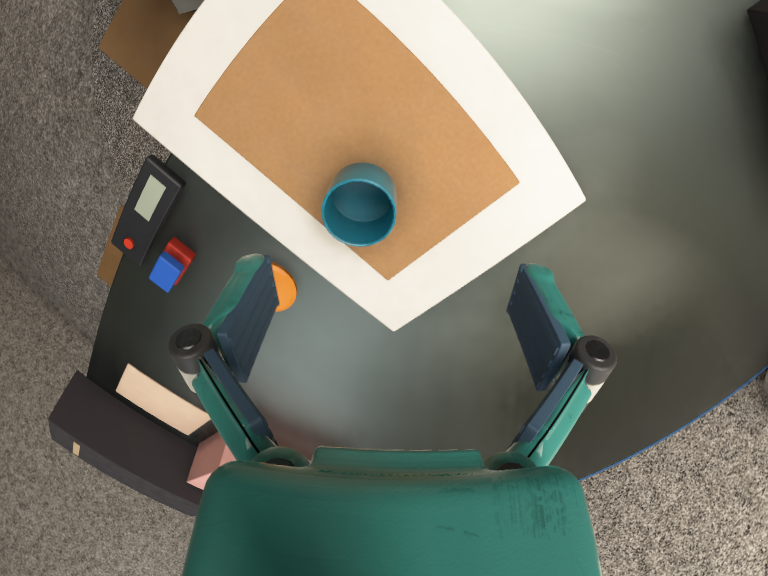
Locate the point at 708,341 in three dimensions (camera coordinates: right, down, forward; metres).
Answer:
(0.681, 0.112, 0.497)

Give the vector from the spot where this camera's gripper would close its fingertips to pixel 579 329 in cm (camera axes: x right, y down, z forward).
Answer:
(5.9, 1.6, -3.7)

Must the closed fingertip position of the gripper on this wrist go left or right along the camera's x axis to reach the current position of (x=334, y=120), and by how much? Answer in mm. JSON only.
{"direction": "left", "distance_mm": 51}

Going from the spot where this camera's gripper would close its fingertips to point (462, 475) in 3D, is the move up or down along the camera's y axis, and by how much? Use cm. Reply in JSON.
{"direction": "down", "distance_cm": 3.5}

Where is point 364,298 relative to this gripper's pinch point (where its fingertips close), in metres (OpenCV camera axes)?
(-0.029, 0.015, 0.296)

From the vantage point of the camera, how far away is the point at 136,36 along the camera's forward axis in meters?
0.767

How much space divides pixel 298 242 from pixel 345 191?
86 mm

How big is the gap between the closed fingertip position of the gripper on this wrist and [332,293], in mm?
311

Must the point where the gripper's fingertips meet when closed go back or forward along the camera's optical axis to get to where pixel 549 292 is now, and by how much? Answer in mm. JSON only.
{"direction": "back", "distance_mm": 24}

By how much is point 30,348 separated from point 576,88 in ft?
8.977

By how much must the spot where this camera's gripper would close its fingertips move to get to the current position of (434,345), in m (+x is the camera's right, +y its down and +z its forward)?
(0.069, 0.085, 0.358)

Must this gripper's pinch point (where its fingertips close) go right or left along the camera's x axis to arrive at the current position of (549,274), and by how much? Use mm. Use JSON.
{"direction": "right", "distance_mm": 58}

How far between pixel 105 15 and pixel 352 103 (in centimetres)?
135.4

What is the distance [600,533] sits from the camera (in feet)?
2.733

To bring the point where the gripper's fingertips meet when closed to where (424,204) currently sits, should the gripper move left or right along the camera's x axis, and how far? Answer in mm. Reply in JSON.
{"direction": "right", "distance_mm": 38}

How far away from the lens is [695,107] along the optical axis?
253 millimetres

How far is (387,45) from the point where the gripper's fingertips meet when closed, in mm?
241

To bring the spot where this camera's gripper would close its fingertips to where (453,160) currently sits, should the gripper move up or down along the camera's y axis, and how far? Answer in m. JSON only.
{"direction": "up", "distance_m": 0.122}

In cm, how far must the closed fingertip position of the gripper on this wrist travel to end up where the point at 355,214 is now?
23.6

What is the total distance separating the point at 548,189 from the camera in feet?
1.094
